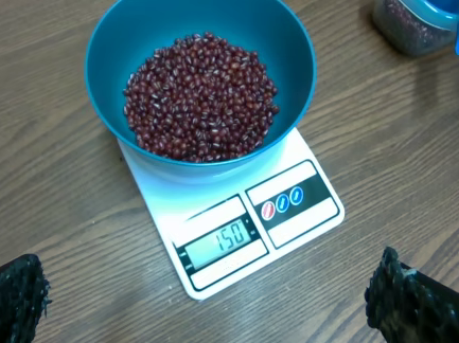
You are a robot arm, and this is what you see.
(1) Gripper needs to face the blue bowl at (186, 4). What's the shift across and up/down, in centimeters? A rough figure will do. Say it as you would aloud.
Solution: left: two centimetres, then up: six centimetres
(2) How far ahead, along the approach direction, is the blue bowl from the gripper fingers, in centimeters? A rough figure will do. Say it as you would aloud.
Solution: twenty-five centimetres
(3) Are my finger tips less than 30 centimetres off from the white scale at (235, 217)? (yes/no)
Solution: yes
